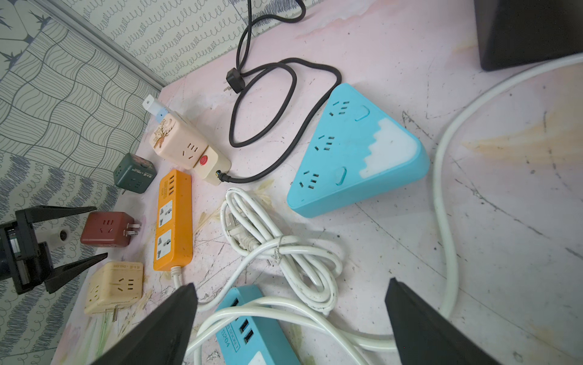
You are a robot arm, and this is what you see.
[request] What lateral offset do the fingertips have to make up to be aligned with the plug @ column 235, row 80? Measure in millimeters.
[reply] Left 103 millimeters.
[request] Does the blue adapter @ column 365, row 156 lie left or right of the jaws?
[reply] Right.
[request] Q: Based on the wrist camera image, which vertical direction must the end effector shift to point directly at the plug @ column 235, row 80?
[reply] Up.
